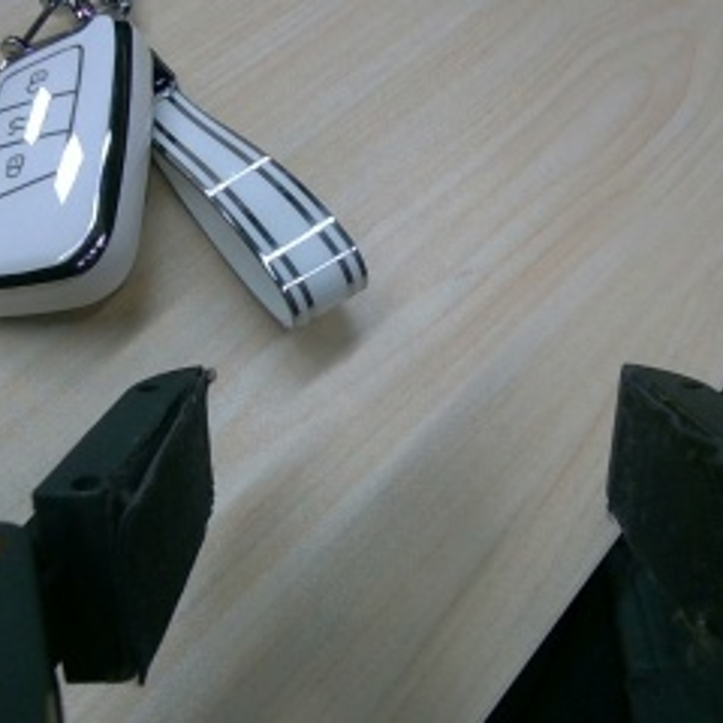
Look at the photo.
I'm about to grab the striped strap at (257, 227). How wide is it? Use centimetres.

2.1 cm

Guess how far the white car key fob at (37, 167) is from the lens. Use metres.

0.125 m

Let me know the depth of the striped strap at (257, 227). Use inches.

4.9 in

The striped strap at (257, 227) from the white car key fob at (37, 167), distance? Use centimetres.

4.4 cm

